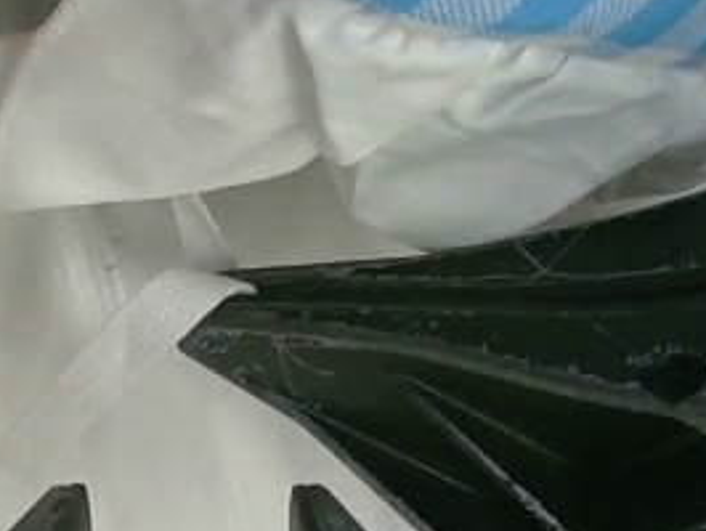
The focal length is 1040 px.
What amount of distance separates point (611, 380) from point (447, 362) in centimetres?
2.5

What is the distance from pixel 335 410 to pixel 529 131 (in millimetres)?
64

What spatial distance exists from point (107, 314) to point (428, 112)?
0.360 feet

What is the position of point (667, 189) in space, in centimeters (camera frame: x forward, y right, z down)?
(18.0, 5.1, -1.2)

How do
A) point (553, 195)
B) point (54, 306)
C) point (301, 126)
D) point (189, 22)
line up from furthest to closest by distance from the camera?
point (54, 306) > point (553, 195) > point (301, 126) > point (189, 22)

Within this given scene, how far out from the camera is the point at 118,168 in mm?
152

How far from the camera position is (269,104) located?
0.13 meters

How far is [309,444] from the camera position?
10.63 inches

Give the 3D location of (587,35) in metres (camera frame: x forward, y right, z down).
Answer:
(0.132, 0.027, -0.027)

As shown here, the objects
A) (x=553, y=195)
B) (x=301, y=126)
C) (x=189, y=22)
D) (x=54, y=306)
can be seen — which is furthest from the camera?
(x=54, y=306)

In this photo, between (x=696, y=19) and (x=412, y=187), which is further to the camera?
(x=412, y=187)

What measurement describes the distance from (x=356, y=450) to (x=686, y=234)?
69 millimetres

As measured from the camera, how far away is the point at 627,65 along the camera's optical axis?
14.7 cm

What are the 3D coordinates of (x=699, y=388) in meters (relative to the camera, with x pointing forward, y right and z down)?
(0.149, 0.047, 0.017)

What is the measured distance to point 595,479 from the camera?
0.18 meters

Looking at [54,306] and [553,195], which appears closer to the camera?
[553,195]

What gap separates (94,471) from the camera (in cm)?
21.9

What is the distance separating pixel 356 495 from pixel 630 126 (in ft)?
0.50

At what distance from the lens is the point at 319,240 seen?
0.28 metres

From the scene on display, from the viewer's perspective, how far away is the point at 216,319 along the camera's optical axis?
178 mm

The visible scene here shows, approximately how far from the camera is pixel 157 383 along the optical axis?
9.21 inches

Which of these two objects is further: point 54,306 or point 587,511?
point 54,306

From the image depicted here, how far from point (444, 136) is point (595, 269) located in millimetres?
34
